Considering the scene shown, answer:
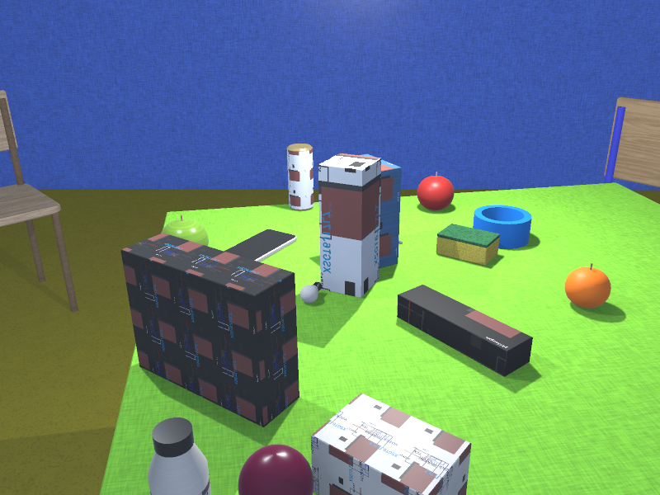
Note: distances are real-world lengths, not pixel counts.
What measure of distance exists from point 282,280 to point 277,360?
91 millimetres

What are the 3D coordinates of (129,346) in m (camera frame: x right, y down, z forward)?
(-0.747, 0.366, 2.241)

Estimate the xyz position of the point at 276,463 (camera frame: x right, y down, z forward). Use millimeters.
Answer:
(-45, 182, 509)

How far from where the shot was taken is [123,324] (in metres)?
2.38

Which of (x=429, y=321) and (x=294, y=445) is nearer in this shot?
(x=294, y=445)

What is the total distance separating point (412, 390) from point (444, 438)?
17.2cm

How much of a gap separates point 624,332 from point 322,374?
1.373 ft

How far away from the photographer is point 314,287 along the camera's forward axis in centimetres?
89.7

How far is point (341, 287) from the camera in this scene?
0.92 meters

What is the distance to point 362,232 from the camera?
87.5 centimetres

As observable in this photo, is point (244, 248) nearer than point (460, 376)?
No

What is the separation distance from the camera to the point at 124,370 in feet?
6.88

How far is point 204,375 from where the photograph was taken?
26.74 inches

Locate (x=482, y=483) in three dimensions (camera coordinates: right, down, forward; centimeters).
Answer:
(14.5, 22.4, 57.3)

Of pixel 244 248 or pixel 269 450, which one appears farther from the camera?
pixel 244 248

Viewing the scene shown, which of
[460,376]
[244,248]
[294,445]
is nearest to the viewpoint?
[294,445]

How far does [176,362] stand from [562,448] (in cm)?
43.0

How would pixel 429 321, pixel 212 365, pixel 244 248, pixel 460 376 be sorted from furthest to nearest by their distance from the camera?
pixel 244 248 > pixel 429 321 > pixel 460 376 > pixel 212 365

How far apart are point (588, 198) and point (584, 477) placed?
88.2cm

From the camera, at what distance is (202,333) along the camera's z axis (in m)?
0.65

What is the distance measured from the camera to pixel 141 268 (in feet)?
2.23

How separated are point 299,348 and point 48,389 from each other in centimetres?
154.5

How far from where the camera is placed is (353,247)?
0.89 meters
